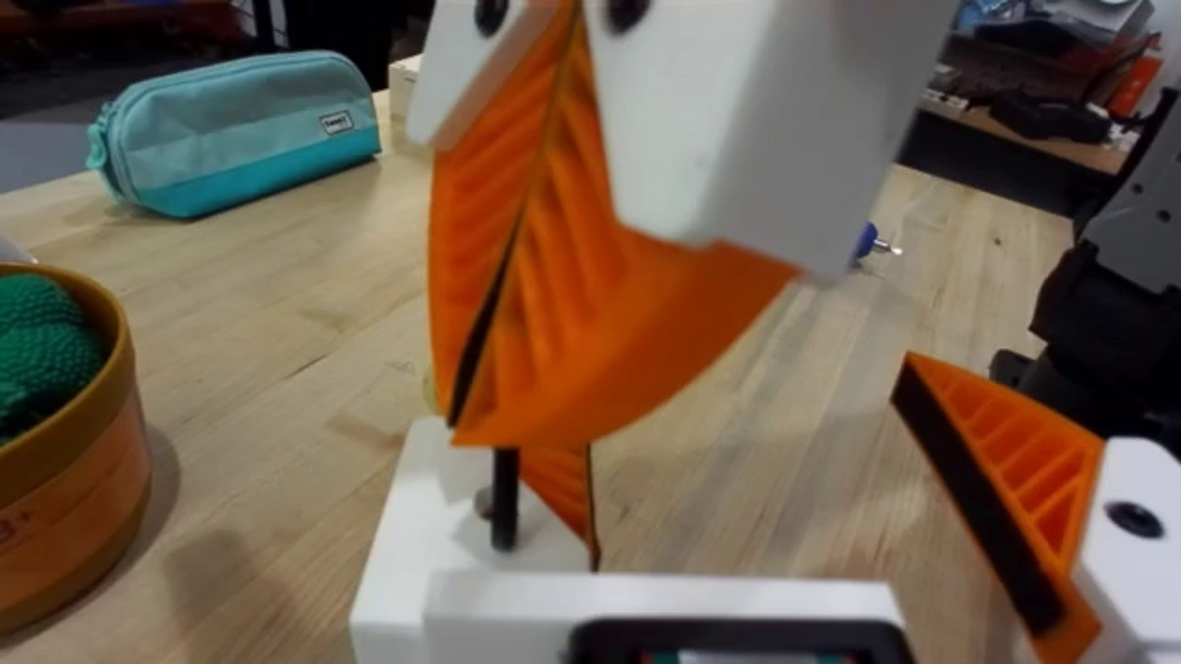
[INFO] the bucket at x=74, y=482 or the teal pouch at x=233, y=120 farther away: The teal pouch.
